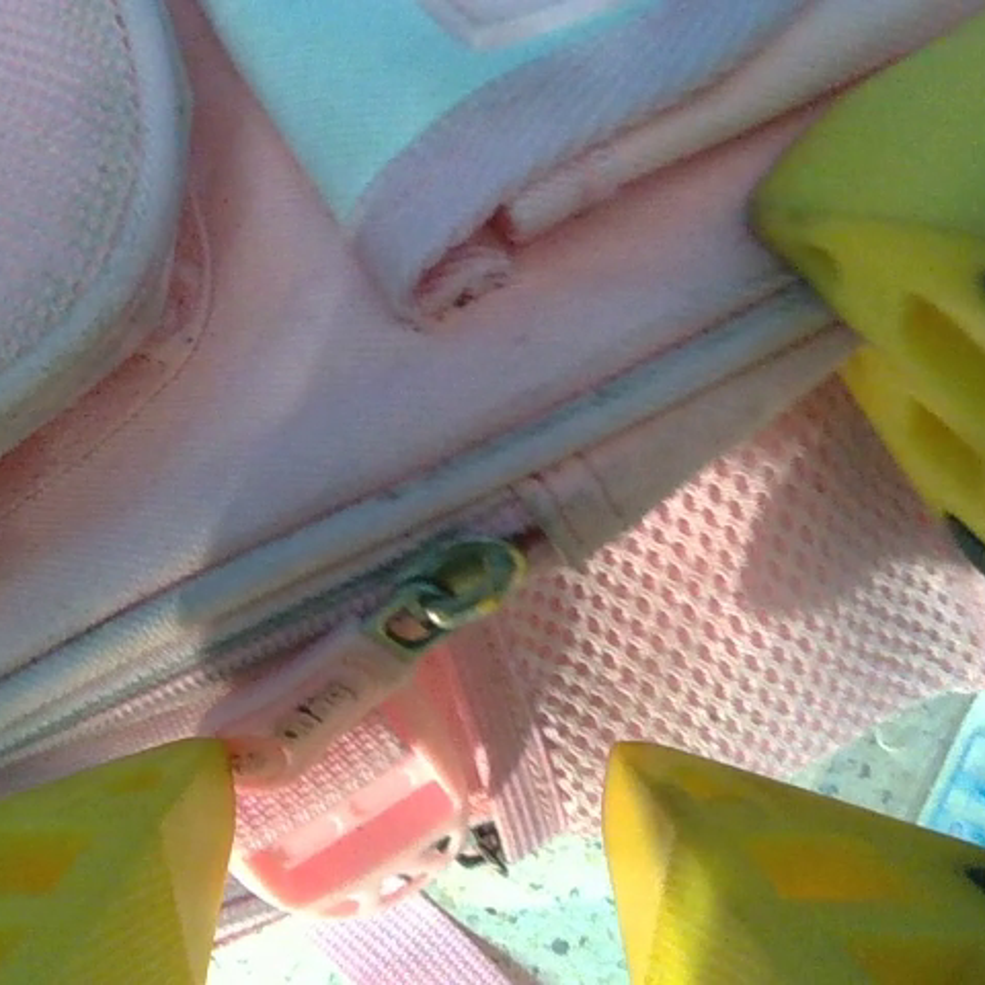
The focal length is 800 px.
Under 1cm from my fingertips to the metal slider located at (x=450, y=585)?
no
